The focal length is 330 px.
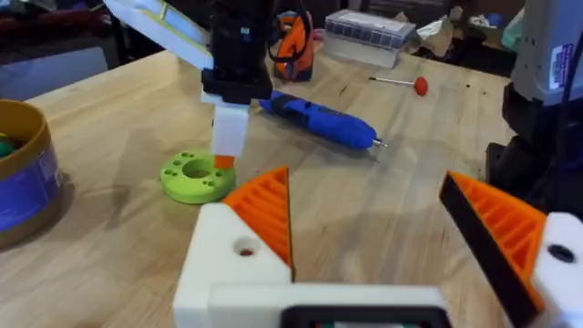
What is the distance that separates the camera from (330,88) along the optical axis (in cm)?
68.5

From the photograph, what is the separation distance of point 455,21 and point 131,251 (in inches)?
66.39

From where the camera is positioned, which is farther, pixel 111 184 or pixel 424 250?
pixel 111 184

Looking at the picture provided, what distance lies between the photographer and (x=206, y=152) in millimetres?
439

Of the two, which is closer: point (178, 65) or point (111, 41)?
point (178, 65)

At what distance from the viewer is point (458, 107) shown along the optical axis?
0.675 meters

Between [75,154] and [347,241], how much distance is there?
0.373 metres

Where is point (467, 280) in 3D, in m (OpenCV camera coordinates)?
(0.185, 0.117, 0.342)

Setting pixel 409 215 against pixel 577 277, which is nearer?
pixel 577 277

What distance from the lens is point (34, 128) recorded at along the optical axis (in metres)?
0.358

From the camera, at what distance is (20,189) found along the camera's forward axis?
295mm

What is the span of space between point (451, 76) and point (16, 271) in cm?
87.9

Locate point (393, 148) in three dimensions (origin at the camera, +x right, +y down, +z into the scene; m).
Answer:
(0.166, -0.031, 0.530)

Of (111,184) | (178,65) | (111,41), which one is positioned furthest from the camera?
(111,41)

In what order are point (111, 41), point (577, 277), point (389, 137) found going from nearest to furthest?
point (577, 277)
point (389, 137)
point (111, 41)

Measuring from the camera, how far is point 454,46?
4.910 ft

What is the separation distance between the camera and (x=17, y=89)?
4.079 feet

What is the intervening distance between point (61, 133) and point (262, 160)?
293 millimetres

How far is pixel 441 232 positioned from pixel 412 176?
0.345 ft

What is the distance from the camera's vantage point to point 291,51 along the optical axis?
65.5 centimetres

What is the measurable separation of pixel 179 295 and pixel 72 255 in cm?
27.3

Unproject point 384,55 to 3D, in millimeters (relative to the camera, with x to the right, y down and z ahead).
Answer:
(230, -268, 794)

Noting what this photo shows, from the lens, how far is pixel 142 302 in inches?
11.48
